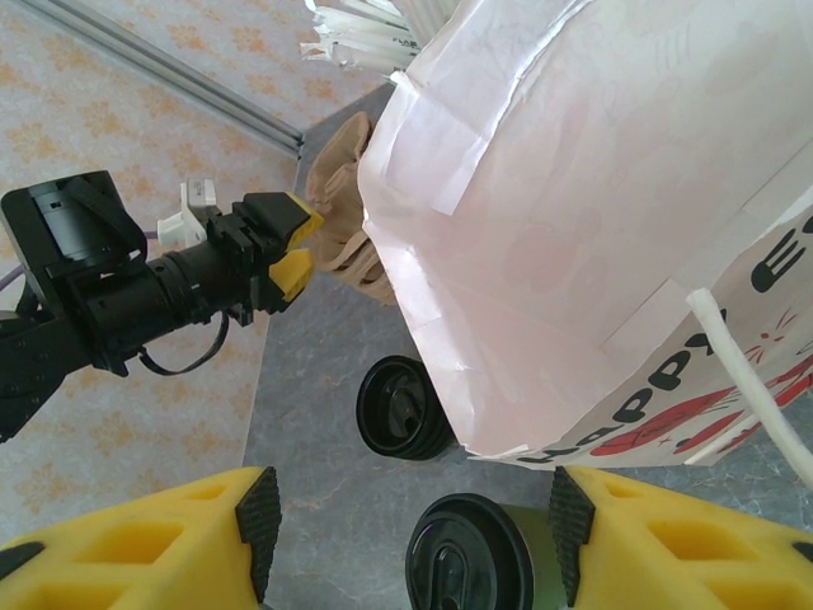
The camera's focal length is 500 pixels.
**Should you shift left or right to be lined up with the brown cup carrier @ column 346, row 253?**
left

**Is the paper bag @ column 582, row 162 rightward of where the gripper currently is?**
Yes

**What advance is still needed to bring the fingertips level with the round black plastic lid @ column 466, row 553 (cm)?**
12.5

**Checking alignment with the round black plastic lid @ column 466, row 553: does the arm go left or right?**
right

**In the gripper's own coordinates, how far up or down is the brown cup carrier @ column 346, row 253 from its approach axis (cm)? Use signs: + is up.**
-8.0

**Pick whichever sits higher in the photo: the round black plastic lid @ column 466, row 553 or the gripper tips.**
The gripper tips

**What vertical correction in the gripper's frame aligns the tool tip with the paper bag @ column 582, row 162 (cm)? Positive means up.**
2.3

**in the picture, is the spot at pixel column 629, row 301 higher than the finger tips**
Yes

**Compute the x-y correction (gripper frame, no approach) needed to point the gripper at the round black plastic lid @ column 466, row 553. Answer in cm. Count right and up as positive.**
[3.2, -18.5]

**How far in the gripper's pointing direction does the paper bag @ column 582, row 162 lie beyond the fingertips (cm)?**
20.6

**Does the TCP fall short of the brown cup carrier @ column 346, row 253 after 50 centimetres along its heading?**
No

